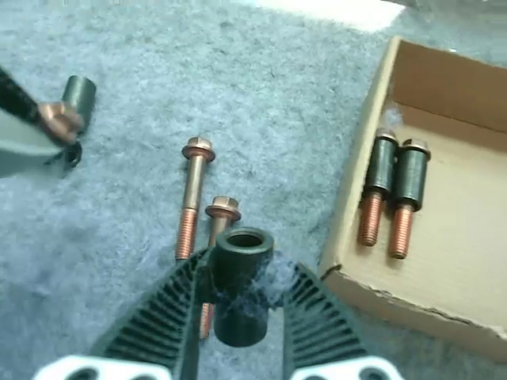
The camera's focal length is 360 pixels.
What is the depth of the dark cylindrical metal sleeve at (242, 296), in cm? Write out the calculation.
Real span ≈ 3.7 cm
Edges: (242, 228), (242, 346)
Span in the image = 346 - 228 = 118 px
Distance from the camera = focal length × real span / span in the image = 360 × 3.7 / 118 = 11.3 cm
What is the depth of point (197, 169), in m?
0.212
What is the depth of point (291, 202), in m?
0.217
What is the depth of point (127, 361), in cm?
7.8
